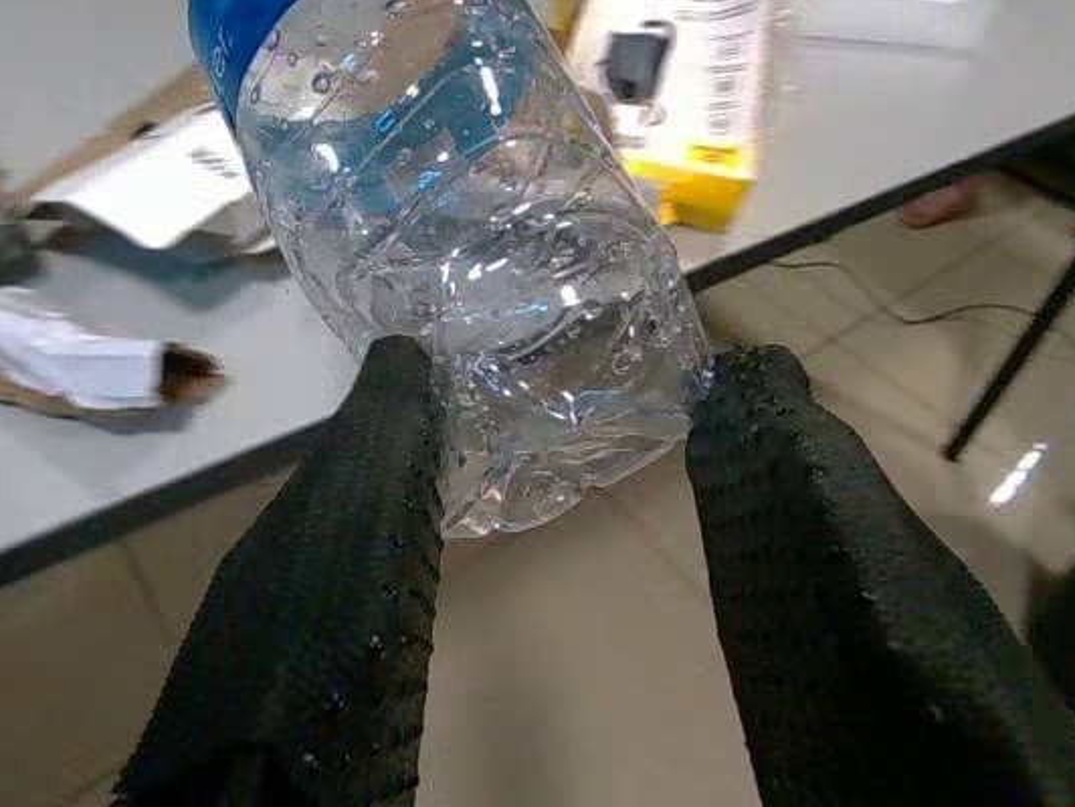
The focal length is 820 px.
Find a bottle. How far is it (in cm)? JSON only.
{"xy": [449, 201], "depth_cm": 10.6}
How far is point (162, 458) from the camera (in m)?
0.24
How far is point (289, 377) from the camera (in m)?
0.27
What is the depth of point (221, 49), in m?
0.12
